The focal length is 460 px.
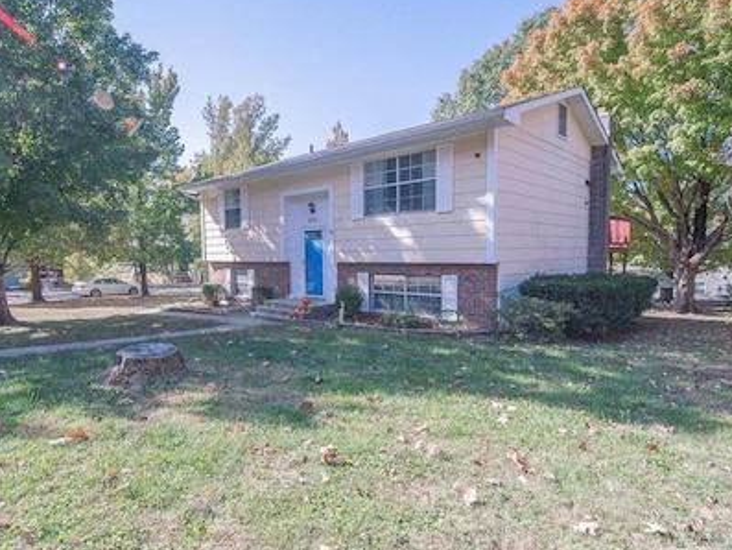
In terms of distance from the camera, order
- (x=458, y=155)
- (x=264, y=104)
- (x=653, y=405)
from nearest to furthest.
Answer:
(x=653, y=405) < (x=458, y=155) < (x=264, y=104)

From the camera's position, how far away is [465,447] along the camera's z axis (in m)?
3.82

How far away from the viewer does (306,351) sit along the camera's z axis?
24.2 ft

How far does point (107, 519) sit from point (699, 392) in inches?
245

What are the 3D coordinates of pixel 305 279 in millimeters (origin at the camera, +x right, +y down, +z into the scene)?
(-1824, 126, 12983)

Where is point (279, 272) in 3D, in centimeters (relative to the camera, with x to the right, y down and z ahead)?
(-268, -9, 1356)

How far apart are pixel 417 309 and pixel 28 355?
766cm

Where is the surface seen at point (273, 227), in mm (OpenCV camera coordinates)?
(-2873, -1425, 13658)

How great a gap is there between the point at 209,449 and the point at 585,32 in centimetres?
1569

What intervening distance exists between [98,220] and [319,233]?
5510 mm

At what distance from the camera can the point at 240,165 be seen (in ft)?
90.4

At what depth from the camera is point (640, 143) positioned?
14.5 m

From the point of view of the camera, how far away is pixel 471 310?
985cm

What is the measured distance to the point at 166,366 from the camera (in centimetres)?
558

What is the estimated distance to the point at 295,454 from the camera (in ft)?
11.6

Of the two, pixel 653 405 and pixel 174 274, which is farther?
pixel 174 274

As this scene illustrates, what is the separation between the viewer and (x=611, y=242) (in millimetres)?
15588

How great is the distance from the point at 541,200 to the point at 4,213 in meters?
12.2

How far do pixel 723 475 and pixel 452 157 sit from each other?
7.41 metres

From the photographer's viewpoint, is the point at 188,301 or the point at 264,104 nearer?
the point at 188,301

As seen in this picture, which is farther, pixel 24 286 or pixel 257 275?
pixel 24 286

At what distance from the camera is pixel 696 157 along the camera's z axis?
12.0 meters

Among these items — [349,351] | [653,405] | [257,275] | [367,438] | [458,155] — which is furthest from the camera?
[257,275]
